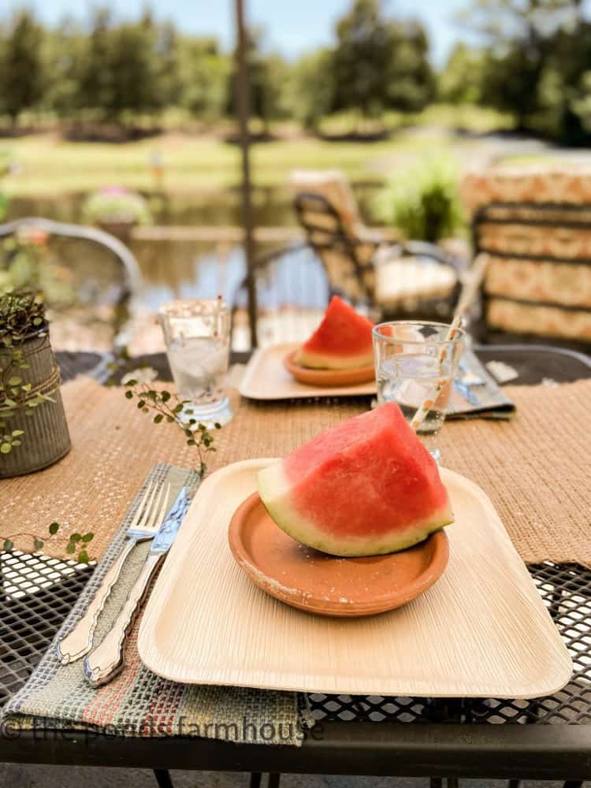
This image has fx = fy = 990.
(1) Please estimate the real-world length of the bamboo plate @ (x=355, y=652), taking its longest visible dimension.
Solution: 23.6 cm.
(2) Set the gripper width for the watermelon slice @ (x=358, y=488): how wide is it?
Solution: 11.5 cm.
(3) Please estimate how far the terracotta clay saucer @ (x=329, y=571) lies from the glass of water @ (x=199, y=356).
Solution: 34.7 cm.
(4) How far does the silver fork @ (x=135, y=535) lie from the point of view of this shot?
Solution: 68.9 cm.
